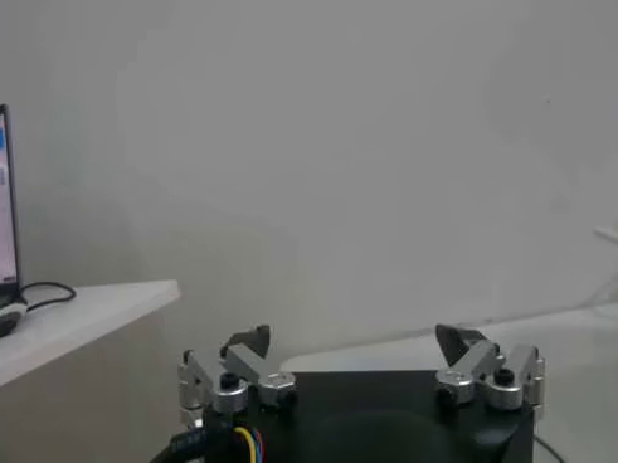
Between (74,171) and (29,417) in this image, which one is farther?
(29,417)

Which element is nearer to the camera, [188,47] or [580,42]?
[580,42]

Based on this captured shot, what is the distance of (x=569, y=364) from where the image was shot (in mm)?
493

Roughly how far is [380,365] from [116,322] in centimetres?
36.9

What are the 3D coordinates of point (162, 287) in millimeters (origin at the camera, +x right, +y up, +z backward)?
(-164, -63, -473)

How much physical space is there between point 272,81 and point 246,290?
345mm

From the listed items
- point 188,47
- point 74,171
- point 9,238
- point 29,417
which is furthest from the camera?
point 29,417

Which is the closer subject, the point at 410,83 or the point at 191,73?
the point at 410,83

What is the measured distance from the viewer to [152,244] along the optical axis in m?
0.73

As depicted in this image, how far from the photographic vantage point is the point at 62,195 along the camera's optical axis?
2.453 feet

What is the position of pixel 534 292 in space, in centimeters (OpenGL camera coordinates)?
(36.0, -9.7, -64.3)

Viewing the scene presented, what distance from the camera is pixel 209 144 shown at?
684mm

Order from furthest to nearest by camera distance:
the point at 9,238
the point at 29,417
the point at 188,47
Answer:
the point at 29,417 → the point at 188,47 → the point at 9,238

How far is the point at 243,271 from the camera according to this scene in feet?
2.35

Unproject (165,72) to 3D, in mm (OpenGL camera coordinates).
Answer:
(-229, 254, -676)

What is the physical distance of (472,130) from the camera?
2.013 feet

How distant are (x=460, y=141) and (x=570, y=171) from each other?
0.17 metres

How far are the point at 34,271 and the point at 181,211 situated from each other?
319mm

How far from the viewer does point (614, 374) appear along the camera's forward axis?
0.45m

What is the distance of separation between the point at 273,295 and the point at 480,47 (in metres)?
0.50

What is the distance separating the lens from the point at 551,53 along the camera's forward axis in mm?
577

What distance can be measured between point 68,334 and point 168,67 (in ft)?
1.53

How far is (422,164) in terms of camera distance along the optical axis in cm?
63.4
